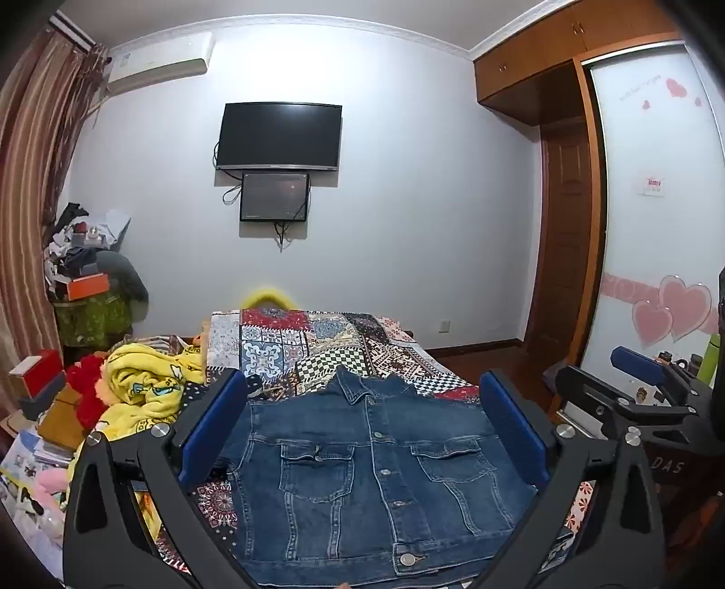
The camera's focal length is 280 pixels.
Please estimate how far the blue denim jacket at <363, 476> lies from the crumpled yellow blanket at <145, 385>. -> About 51.5 centimetres apart.
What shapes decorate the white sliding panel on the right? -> It is decorated with pink hearts.
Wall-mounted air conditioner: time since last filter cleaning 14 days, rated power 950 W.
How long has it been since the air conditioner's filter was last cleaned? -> The air conditioner's filter was last cleaned 14 days ago.
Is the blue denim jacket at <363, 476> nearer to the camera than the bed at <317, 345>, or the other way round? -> The blue denim jacket is closer.
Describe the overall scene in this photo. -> A bedroom is seen from a camera on a gripper, with a blue denim garment spread out on a bed covered in a patchwork-style cloth. Piles of belongings, including a yellow blanket, sit on the left, and two dark screens hang on the pale wall beyond. A curtain and an air conditioner are at the upper left, with wooden cabinets, a brown door and a white sliding panel on the right.
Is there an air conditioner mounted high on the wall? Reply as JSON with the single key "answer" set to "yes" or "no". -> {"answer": "yes"}
